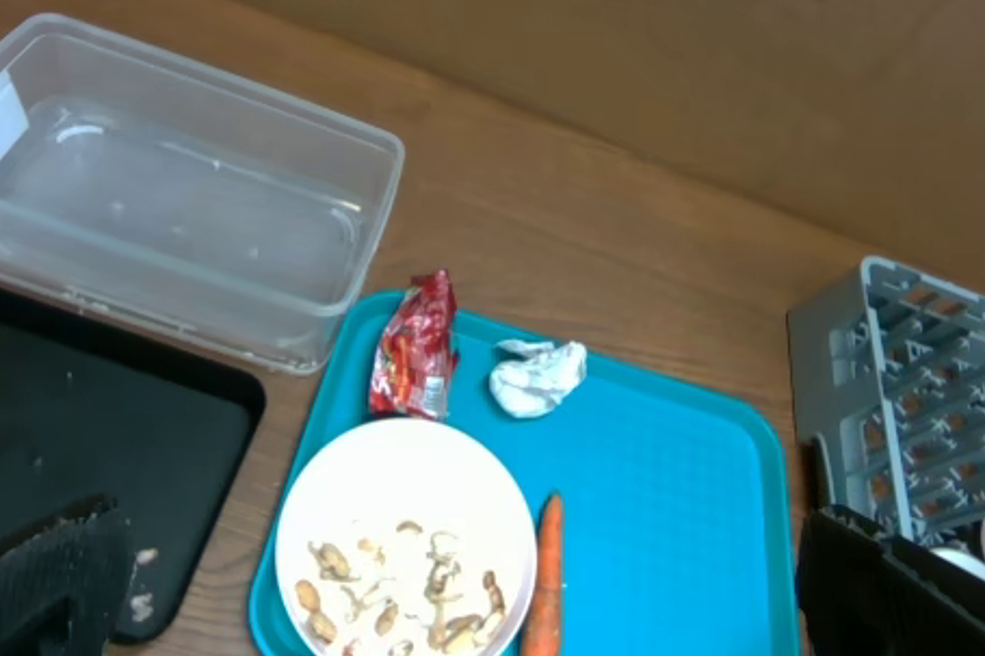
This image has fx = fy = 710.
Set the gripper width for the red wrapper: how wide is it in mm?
57

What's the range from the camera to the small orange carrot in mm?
481

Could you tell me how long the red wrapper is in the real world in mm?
114

